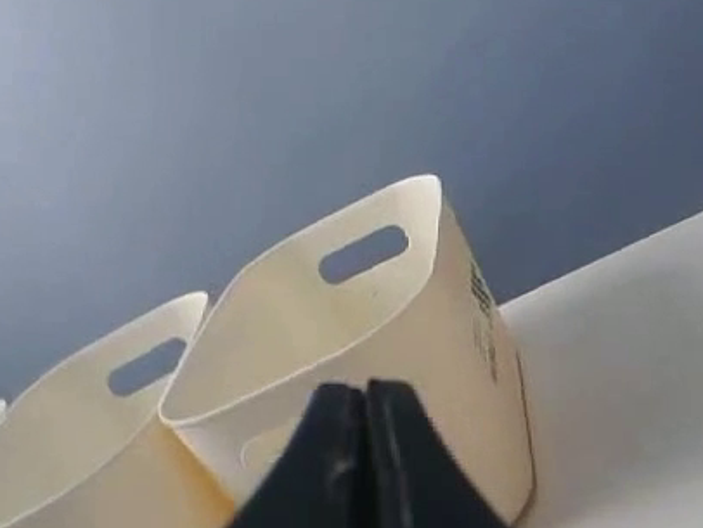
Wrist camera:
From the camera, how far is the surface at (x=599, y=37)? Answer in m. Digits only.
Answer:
0.891
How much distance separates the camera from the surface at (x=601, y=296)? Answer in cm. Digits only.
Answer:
63.1
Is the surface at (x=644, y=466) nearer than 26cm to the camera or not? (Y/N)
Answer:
N
